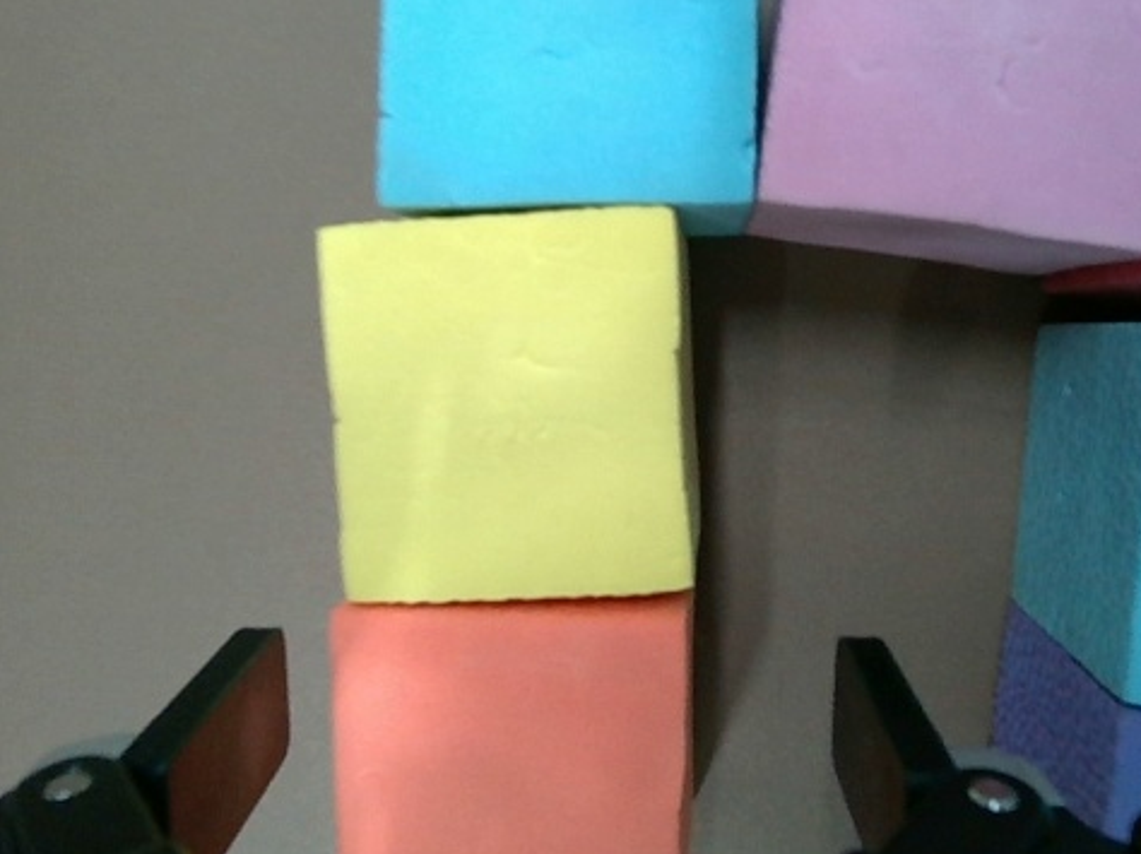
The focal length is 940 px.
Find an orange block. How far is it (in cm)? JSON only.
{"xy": [516, 754], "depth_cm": 15.2}
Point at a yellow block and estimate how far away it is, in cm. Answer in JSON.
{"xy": [506, 407], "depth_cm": 15.0}
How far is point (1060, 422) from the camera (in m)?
0.181
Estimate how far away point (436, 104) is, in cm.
15.0
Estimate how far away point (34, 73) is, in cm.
22.1
